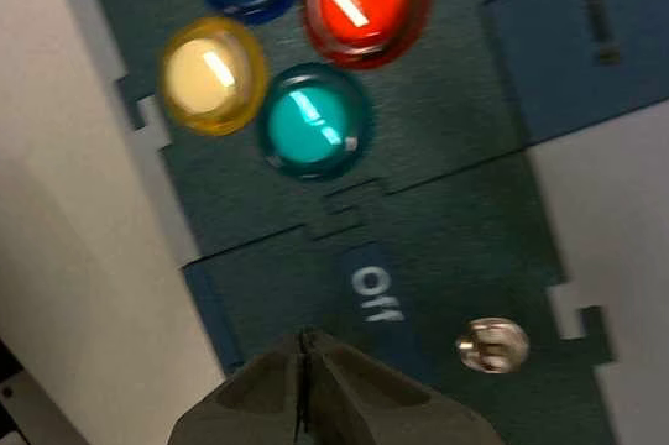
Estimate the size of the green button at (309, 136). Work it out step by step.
Actual size ≈ 2.0 cm
Opposite edges: (309, 87), (309, 163)
Size in pixels = 163 - 87 = 76 px
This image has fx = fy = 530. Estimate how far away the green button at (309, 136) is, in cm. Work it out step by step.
Distance from the camera = focal length · actual size / size in pixels = 530 · 2.0 / 76 = 13.9 cm
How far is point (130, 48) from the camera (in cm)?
16.0
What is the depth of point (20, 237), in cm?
30.6
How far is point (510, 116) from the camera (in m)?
0.133
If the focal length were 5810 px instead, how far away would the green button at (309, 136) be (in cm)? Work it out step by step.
Distance from the camera = focal length · actual size / size in pixels = 5810 · 2.0 / 76 = 152.9 cm
